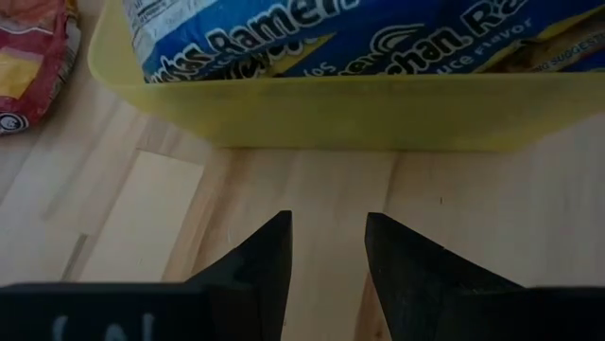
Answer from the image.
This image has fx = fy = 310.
Q1. What's the left-right separation from the fingertips to the blue packet near (194, 34)? Tell me briefly.
A1. Measured left/right from the fingertips, the blue packet near (194, 34) sits 4.2 centimeters to the left.

